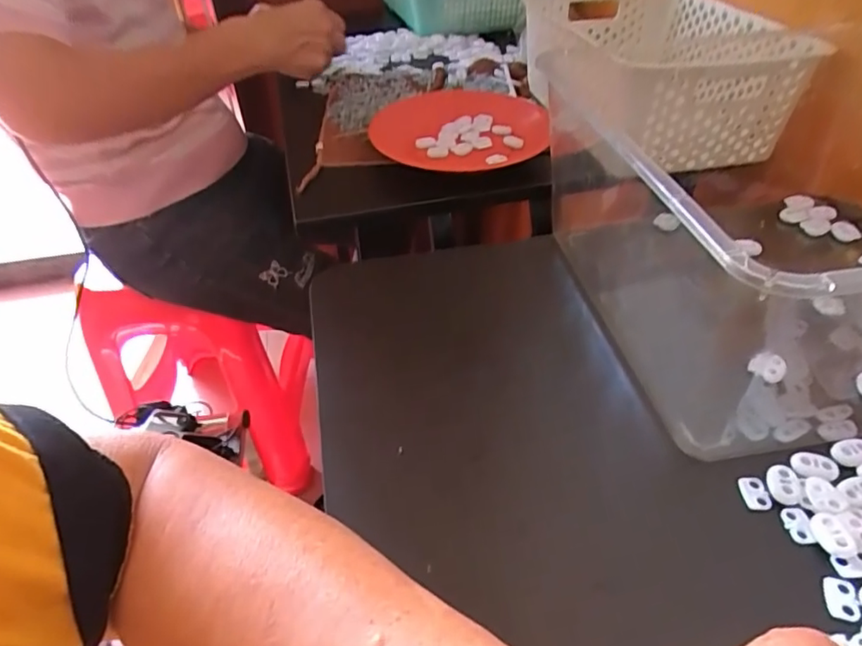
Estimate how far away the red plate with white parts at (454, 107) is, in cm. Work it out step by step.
Endpoints: (367, 130), (550, 131)
True size ≈ 20.4 cm
Size in pixels = √((550 − 367)² + (131 − 130)²) = 183 px
Focal length ≈ 570 px
Depth = focal length × true size / size in pixels = 570 × 20.4 / 183 = 63.5 cm
